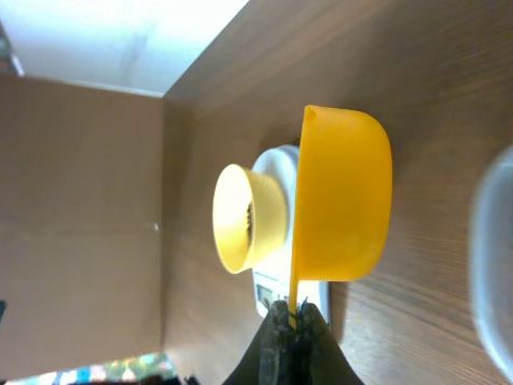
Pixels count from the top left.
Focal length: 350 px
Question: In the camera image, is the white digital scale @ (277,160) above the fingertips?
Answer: yes

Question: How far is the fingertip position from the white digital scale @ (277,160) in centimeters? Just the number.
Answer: 30.5

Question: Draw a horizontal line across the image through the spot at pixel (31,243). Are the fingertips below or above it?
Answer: below

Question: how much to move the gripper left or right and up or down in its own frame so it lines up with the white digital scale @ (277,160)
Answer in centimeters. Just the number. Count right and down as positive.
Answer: [-2.7, 6.0]

